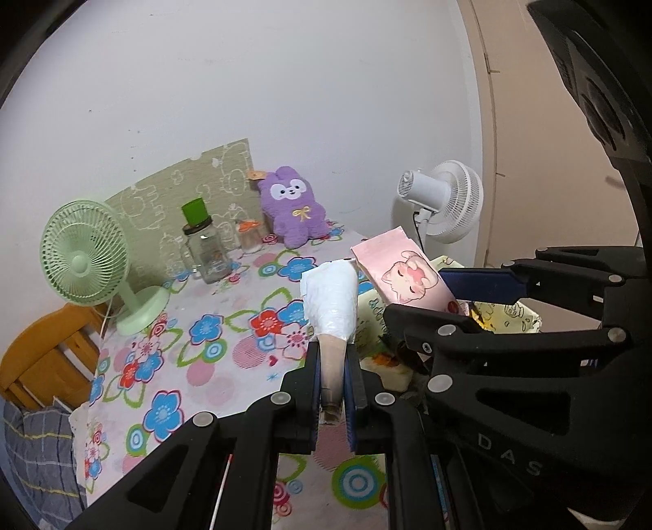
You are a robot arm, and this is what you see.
What's the camera's distance to point (383, 483) in cm? Roughly is fine. 18 cm
what is distance between point (305, 188) and point (353, 103)
Use cm. Roughly is fine. 34 cm
Depth order question: does point (240, 362) come after point (353, 103) going away from the camera? no
depth from camera for point (300, 254)
Use cm. Roughly is fine. 56 cm
Who's farther from the camera here, point (305, 188) or point (423, 119)? point (423, 119)
Estimate how far point (383, 483) lies from point (426, 188) in the physical scene. Use cm. Roughly is fine. 73 cm
